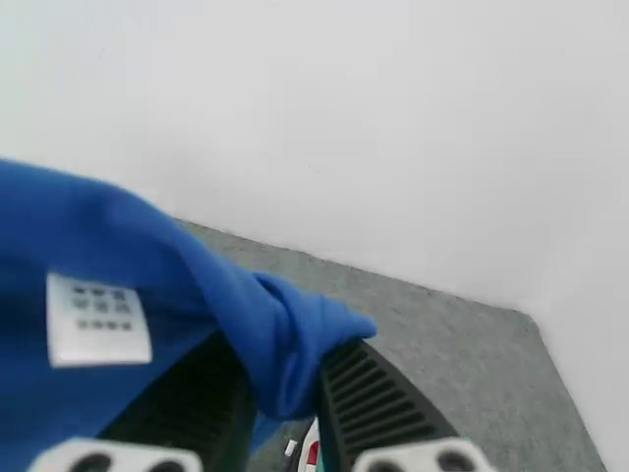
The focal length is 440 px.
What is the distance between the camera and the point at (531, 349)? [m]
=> The point at (531, 349) is at a depth of 0.636 m.
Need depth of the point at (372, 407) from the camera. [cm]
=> From where the picture was taken, the point at (372, 407) is about 9.1 cm away.
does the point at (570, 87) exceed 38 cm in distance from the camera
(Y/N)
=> Y.
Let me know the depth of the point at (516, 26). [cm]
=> From where the picture was taken, the point at (516, 26) is about 46.7 cm away.
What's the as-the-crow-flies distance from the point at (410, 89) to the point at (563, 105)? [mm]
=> The real-world distance between the point at (410, 89) and the point at (563, 105) is approximately 180 mm.
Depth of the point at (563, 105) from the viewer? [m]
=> The camera is separated from the point at (563, 105) by 0.517 m.
